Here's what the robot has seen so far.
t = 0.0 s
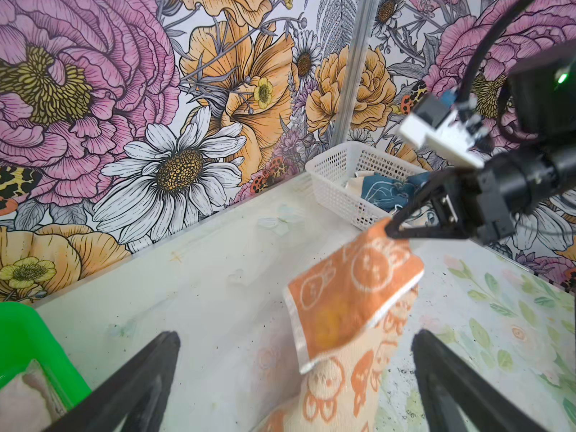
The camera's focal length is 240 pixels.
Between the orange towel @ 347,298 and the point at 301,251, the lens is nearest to the orange towel @ 347,298.
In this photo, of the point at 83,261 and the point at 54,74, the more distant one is the point at 83,261.
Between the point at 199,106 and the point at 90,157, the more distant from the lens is the point at 199,106.
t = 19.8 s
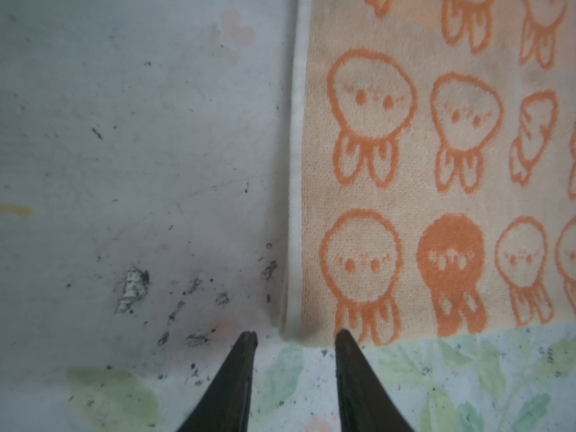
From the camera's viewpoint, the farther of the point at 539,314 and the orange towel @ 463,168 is the point at 539,314.
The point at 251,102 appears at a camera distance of 11 cm.
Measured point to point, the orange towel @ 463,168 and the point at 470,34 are 7 cm apart.
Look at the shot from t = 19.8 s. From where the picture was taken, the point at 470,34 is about 13 cm away.
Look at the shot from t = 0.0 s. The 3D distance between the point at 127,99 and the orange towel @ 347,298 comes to 44 cm.
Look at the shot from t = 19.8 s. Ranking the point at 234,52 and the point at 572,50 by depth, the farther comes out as the point at 572,50.
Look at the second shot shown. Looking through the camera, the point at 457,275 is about 14 cm away.
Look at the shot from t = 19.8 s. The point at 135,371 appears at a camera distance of 11 cm.
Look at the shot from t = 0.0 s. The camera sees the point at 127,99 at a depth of 40 cm.
